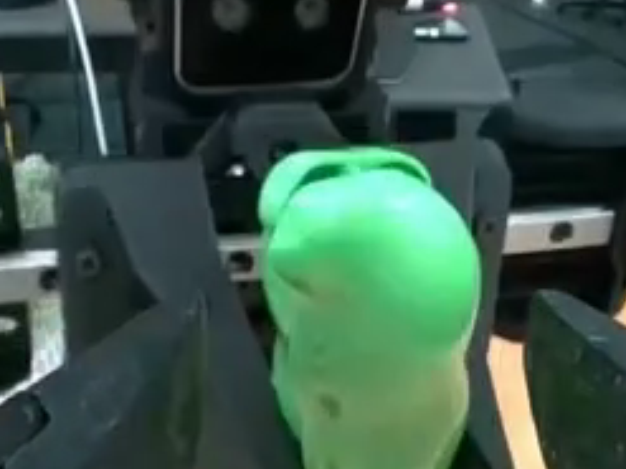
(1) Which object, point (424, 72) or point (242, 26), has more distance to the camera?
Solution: point (424, 72)
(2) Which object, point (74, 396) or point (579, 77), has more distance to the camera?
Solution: point (579, 77)
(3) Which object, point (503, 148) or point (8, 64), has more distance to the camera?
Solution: point (8, 64)
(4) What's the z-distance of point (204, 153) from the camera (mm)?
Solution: 193mm
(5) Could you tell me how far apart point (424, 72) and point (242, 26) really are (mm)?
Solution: 816mm
